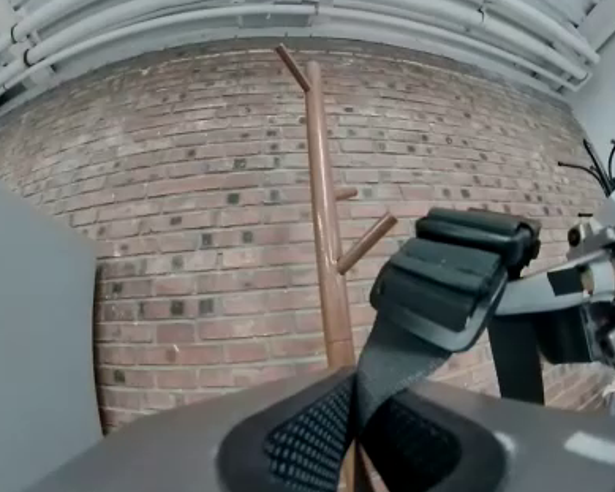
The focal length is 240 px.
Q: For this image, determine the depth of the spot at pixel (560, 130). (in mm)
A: 877 millimetres.
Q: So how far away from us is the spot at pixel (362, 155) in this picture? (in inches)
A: 28.5 inches.
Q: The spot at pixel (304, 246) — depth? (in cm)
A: 63.3 centimetres.
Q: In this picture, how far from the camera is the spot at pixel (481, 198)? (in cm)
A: 68.8 centimetres.
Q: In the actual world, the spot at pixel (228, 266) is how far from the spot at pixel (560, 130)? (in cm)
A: 190.7 centimetres.
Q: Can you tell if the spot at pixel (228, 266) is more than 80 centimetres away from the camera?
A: No.
